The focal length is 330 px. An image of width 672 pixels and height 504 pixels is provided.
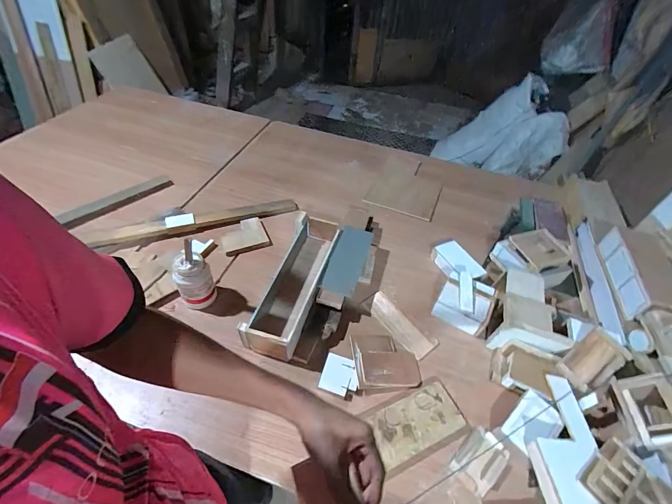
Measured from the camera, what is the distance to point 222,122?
143.2 cm

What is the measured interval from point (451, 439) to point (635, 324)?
0.54 metres

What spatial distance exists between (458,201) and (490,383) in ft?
2.08

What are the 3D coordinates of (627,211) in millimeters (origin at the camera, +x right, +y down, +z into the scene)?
(1582, -221, 1799)

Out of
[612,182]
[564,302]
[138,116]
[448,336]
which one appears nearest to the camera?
[448,336]

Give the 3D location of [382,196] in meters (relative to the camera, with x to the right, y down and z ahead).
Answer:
(0.159, -0.190, 1.131)

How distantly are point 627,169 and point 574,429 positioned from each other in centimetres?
185.1

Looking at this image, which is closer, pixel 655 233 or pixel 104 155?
pixel 655 233

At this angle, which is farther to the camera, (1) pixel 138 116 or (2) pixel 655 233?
(1) pixel 138 116

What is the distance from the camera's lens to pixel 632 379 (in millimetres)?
644

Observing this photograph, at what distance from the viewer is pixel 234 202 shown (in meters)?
1.07

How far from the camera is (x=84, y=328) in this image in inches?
10.75

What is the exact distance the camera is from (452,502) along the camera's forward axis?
1.909ft

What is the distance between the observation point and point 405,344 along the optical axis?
30.29 inches

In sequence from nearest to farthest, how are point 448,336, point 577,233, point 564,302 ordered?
1. point 448,336
2. point 564,302
3. point 577,233

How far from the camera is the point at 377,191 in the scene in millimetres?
1152

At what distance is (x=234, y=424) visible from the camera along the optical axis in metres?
0.64

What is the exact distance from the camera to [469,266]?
90.5 cm

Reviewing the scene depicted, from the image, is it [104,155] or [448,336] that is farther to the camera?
[104,155]

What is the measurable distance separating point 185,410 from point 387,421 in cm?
39.2

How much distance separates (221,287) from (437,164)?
909mm

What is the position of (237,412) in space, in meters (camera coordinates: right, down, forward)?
(-0.194, 0.315, 0.652)

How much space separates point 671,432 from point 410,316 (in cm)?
48.7
